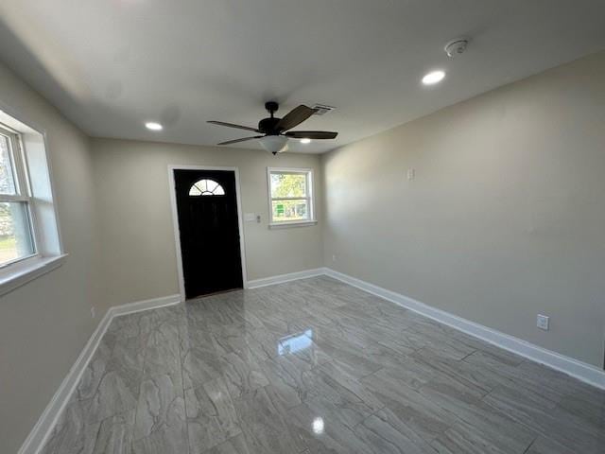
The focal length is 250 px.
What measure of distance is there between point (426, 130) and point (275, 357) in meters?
3.00

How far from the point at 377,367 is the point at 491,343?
4.10ft

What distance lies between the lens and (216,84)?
6.56 feet

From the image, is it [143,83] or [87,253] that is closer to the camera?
[143,83]

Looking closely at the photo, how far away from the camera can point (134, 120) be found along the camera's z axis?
2678 millimetres

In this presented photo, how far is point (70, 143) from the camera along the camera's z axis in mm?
2559

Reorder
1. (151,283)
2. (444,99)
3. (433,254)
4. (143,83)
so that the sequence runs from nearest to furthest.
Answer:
(143,83) < (444,99) < (433,254) < (151,283)

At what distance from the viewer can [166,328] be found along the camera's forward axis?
9.93 feet

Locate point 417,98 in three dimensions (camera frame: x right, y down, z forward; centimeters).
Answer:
(113, -126, 243)

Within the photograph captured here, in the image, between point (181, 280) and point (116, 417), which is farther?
point (181, 280)

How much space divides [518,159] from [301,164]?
10.5 feet

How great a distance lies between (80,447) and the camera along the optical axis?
4.97 feet

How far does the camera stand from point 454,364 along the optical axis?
2164 mm

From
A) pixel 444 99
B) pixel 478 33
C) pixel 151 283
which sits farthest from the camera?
pixel 151 283

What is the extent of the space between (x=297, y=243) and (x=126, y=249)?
2706 mm

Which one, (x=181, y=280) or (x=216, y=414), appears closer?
(x=216, y=414)

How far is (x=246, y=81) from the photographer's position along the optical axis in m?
1.97

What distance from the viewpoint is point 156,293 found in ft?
12.1

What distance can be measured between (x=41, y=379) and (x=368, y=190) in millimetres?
3866

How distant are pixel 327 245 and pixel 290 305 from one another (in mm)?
1677

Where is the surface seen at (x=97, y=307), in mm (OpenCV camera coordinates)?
(-2387, 943, 2883)

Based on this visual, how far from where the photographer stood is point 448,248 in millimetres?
2826

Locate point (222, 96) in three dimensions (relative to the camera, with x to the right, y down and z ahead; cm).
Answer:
(-72, -116, 221)
